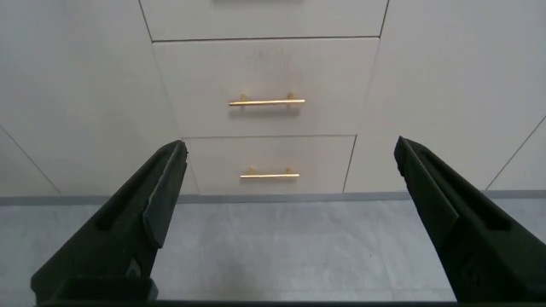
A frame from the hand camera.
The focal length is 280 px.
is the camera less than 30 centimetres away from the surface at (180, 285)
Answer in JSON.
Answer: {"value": false}
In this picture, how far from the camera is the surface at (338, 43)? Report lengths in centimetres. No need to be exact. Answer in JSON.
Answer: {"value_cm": 51}
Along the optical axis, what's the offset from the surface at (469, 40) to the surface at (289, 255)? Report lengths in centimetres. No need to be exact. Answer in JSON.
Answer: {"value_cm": 25}
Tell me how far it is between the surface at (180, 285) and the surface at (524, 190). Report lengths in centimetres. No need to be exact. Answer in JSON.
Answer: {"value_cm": 104}
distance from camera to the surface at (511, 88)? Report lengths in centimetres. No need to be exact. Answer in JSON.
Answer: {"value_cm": 59}
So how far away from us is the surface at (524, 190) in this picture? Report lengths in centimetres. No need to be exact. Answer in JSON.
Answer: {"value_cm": 85}
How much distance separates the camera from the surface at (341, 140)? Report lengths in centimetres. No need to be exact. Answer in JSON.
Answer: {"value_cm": 70}
